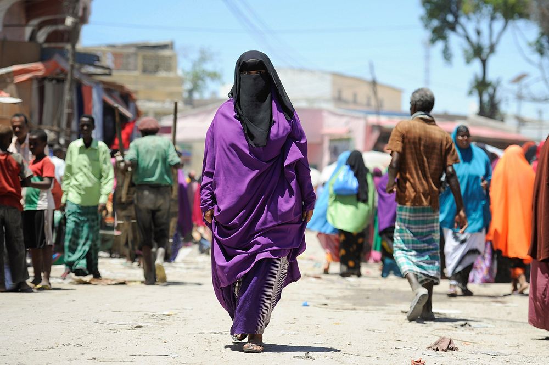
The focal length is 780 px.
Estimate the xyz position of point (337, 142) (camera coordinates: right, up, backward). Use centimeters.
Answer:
(307, 196, -3791)

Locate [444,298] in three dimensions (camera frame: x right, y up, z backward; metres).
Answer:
(2.01, -1.37, -9.17)

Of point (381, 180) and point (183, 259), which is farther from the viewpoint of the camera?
point (183, 259)

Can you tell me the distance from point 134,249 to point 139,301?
7.01 feet

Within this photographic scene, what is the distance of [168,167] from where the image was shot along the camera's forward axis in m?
9.00

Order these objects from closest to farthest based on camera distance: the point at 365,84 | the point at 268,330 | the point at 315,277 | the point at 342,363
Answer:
the point at 342,363
the point at 268,330
the point at 315,277
the point at 365,84

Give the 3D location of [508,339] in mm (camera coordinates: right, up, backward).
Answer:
(1853, -1246, -6164)

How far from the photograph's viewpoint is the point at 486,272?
37.9 feet

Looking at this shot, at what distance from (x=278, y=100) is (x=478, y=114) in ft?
128

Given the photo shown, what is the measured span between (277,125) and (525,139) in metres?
32.7

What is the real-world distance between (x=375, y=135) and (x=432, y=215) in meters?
25.8

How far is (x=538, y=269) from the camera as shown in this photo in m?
6.18

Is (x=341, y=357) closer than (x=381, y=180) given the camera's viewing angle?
Yes

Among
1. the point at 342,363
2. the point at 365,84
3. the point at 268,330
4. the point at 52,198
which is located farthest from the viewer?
the point at 365,84

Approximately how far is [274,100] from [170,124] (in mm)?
33852

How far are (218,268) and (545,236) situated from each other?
2693 millimetres

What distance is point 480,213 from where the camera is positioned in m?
9.32

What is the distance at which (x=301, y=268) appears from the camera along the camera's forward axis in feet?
45.0

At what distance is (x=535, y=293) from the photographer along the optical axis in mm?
6133

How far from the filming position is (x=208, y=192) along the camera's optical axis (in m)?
5.13

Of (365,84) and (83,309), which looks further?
(365,84)

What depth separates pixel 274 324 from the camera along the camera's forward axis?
248 inches

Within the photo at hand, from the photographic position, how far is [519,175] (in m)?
10.1
